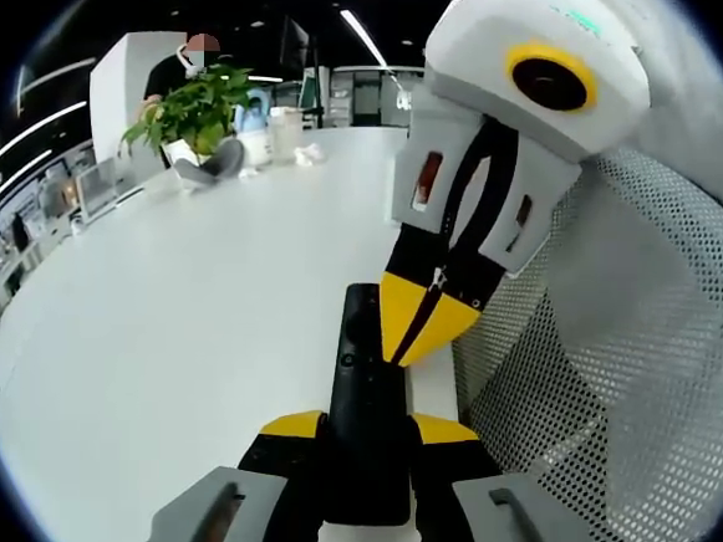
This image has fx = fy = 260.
how far away is the white counter at x=172, y=337 from the camera in this shot
Options: 16.5 cm | 7.8 cm | 34.6 cm

16.5 cm

nearer the camera? the spot at x=423, y=162 or the spot at x=274, y=177
Options: the spot at x=423, y=162 | the spot at x=274, y=177

the spot at x=423, y=162

depth from camera for the spot at x=212, y=464
Options: 4.5 cm | 19.3 cm | 9.4 cm

9.4 cm

From the camera, how far is the spot at x=189, y=424?
Options: 11.1 cm | 15.9 cm

11.1 cm

Give me the direct distance from the spot at x=293, y=322 to the white counter at x=172, y=337.
Options: 19.6 cm | 10.4 cm

10.4 cm

Tell me which of the spot at x=293, y=322 and the spot at x=433, y=308 sits nearer to the lens.
Options: the spot at x=433, y=308 | the spot at x=293, y=322

the spot at x=433, y=308

